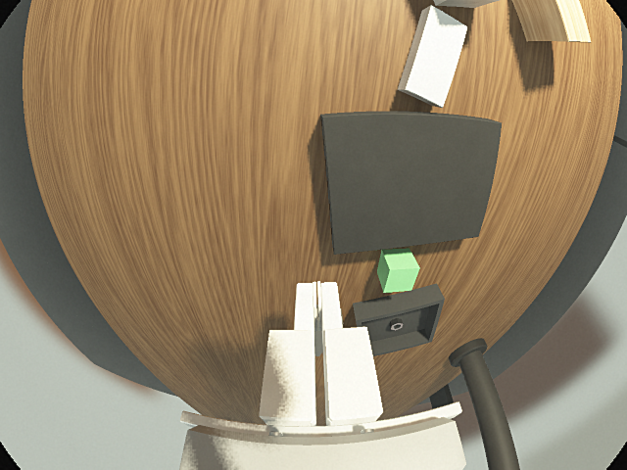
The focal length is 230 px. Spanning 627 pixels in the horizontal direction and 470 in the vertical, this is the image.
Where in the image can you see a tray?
(412,321)

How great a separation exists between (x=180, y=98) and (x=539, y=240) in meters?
0.446

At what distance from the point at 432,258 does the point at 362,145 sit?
15.4 centimetres

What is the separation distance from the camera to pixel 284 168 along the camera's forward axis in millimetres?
174

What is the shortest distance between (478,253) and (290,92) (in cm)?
25.9

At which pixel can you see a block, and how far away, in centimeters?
(433, 57), 11.0 centimeters

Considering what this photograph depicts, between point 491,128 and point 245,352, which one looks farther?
point 245,352

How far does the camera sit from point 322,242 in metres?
0.214

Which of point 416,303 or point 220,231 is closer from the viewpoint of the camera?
point 220,231

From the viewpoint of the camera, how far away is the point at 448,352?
14.92 inches

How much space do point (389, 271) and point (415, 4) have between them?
0.223 m

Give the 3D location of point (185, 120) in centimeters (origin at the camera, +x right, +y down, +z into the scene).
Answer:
(-9.9, -8.8, 14.7)

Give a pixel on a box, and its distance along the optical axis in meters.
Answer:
(407,177), 0.158 meters

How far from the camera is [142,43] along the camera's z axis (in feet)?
0.340

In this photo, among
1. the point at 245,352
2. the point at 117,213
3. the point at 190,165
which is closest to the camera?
the point at 190,165

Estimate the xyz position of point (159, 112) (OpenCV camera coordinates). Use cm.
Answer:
(-12.3, -9.8, 14.0)

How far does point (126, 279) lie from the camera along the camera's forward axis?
0.244 meters

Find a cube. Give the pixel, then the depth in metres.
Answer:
(397, 269), 0.196 metres

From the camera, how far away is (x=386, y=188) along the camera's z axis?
163mm

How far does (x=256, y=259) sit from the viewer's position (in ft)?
0.737

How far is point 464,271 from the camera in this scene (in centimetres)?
24.5
